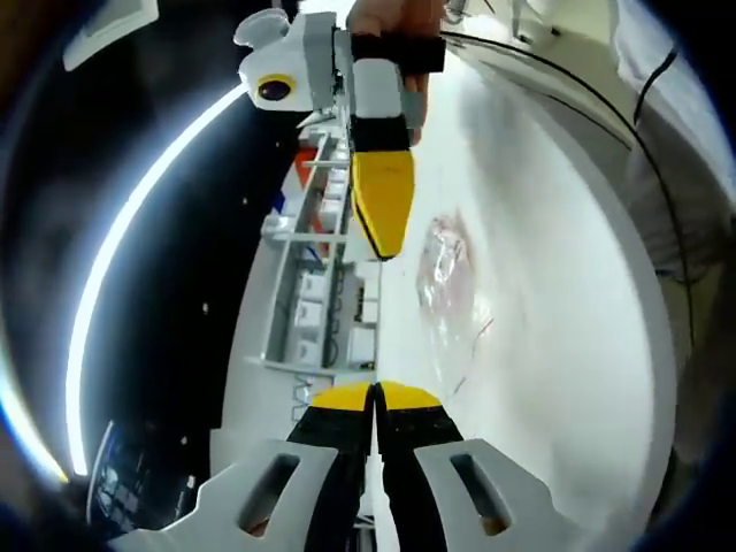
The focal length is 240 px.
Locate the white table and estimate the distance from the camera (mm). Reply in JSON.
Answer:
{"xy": [552, 288], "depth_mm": 86}

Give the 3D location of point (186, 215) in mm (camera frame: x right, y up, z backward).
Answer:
(-2307, 764, -2318)

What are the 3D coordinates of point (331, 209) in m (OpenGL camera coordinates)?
(-0.628, 1.011, -3.544)

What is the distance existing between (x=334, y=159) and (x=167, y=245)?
11.350 ft

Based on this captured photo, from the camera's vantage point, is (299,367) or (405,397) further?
(299,367)

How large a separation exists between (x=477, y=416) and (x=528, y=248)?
11.1 centimetres

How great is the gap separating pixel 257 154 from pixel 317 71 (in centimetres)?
447.2

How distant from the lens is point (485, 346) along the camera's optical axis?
0.145 m

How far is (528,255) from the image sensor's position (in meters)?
0.107

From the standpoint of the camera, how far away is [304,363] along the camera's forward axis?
8.641ft

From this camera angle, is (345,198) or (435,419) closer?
(435,419)

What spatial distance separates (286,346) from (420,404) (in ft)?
10.667

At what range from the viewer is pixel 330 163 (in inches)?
157.18

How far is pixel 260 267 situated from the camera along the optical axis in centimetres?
362.8

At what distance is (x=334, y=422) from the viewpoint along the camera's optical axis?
0.070 m

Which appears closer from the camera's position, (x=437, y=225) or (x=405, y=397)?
(x=405, y=397)

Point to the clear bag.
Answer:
(446, 269)

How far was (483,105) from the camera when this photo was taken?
0.489 ft

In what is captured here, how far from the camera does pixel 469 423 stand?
5.61 inches
